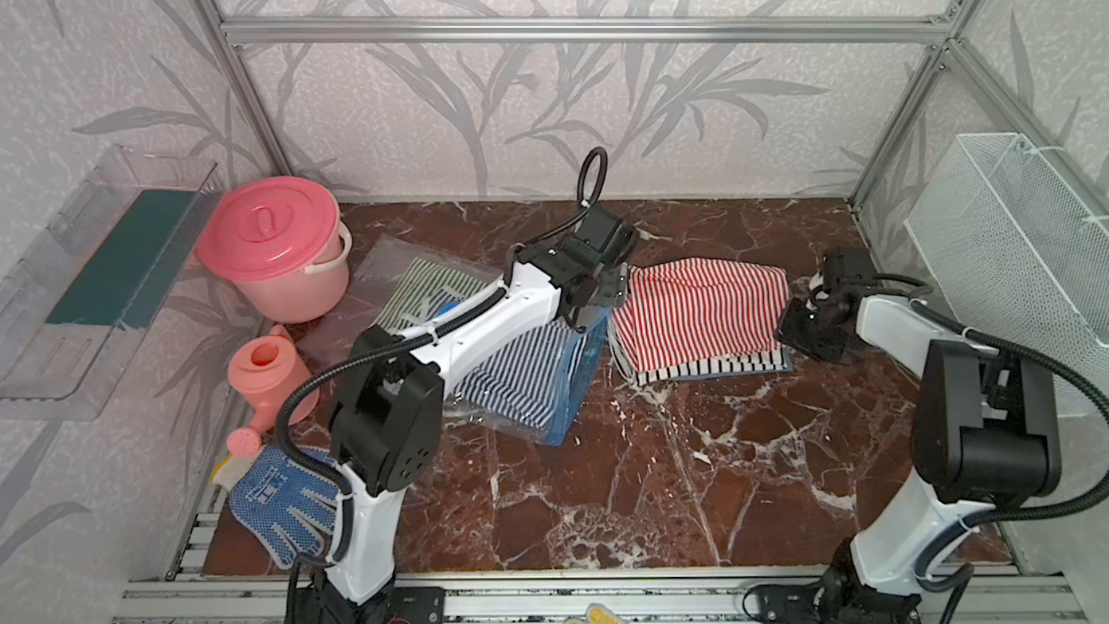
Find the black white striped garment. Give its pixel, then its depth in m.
(773, 362), 0.970 m
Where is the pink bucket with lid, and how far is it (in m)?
(284, 246), 0.910 m
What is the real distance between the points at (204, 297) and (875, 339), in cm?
98.2
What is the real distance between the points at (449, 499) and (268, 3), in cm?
82.3
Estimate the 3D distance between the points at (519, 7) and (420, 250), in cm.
48.6
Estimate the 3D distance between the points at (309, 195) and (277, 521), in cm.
49.7
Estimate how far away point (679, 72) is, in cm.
105.1
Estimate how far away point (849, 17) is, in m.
0.970
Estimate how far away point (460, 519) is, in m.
0.833
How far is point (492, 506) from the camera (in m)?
0.845
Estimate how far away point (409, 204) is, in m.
1.225
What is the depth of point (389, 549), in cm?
63.6
